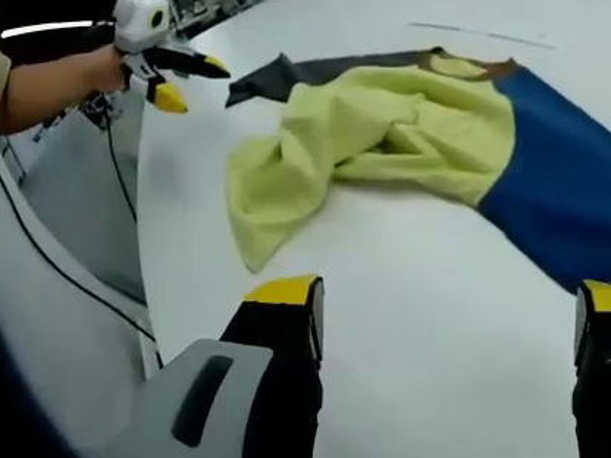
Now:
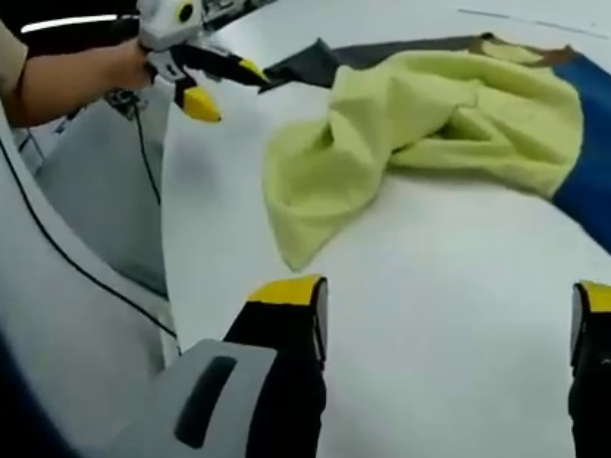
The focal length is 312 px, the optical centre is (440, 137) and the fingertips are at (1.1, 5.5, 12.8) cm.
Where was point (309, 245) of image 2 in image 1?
[265, 250]
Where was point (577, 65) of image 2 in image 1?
[518, 78]
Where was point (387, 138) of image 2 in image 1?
[329, 154]
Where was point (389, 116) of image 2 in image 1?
[331, 135]
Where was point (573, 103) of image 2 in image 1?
[507, 116]
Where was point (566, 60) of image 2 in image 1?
[508, 73]
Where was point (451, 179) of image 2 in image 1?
[386, 189]
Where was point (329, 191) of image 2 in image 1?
[282, 200]
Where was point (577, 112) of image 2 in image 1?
[510, 125]
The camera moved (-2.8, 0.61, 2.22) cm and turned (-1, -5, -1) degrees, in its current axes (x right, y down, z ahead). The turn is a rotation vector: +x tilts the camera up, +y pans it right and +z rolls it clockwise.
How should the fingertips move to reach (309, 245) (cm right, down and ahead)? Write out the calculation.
Match in image 1: (265, 250)
Lens distortion: too large to triangulate
Estimated depth ≈ 18.7 cm
Right of the camera ≈ -8.8 cm
Down from the camera ≈ 7.3 cm
From the fingertips = (right, down, depth) − fingertips = (-8.8, 7.3, 18.7) − (1.1, 5.5, 12.8) = (-9.9, 1.8, 5.9) cm
Would the fingertips close on that exact spot? no
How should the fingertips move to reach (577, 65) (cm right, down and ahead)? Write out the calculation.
Match in image 1: (518, 78)
Lens distortion: too large to triangulate
Estimated depth ≈ 30.4 cm
Right of the camera ≈ 14.7 cm
Down from the camera ≈ -7.7 cm
From the fingertips = (right, down, depth) − fingertips = (14.7, -7.7, 30.4) − (1.1, 5.5, 12.8) = (13.6, -13.2, 17.6) cm
Would the fingertips close on that exact spot? no
